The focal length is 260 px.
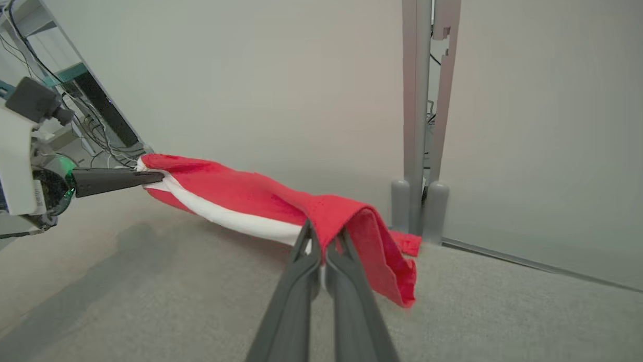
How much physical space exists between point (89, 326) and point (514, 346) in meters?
0.45

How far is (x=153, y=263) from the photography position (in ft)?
1.18

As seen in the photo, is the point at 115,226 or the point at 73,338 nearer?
the point at 73,338

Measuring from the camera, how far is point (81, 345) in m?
0.26

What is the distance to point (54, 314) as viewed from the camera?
0.32m

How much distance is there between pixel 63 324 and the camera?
297 mm

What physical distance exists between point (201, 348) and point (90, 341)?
5.95 inches

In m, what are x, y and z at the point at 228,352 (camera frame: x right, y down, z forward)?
(-0.087, 0.159, 0.226)

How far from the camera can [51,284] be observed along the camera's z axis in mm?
373

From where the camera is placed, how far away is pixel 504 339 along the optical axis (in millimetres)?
195

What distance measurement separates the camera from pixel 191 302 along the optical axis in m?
0.28

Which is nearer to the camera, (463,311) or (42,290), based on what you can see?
(463,311)

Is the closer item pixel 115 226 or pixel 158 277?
pixel 158 277

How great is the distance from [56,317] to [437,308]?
46.8 centimetres

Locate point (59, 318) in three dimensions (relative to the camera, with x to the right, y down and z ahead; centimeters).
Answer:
(-34.3, 17.9, 30.7)

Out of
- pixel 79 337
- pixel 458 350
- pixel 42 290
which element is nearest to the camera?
pixel 458 350

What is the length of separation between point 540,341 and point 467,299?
60 mm

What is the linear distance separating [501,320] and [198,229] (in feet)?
1.35

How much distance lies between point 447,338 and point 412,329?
2.9cm

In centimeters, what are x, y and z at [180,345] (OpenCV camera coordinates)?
(-14.0, 16.3, 24.1)

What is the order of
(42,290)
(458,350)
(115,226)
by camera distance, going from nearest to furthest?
(458,350), (42,290), (115,226)

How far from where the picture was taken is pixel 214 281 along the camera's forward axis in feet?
1.00

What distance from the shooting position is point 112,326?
0.910ft
